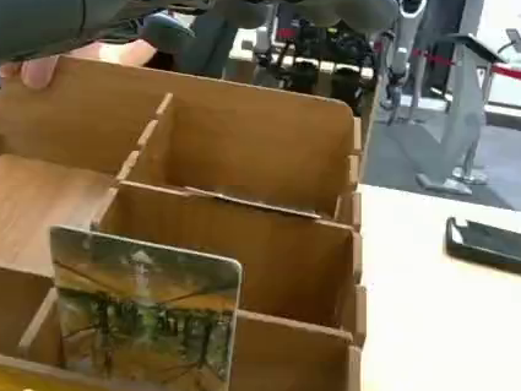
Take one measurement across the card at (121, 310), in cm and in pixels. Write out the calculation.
True size ≈ 4.3 cm
Edge pixels: (58, 298), (234, 332)
Size in the image = sqrt((234 - 58)^2 + (332 - 298)^2) = 179 px
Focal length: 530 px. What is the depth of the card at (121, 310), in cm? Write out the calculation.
Depth = focal length * true size / size in the image = 530 * 4.3 / 179 = 12.7 cm
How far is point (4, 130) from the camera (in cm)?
26.1
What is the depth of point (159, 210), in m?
0.18
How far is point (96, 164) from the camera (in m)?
0.26
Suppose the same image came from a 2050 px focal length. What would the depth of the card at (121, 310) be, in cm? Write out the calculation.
Depth = focal length * true size / size in the image = 2050 * 4.3 / 179 = 49.2 cm
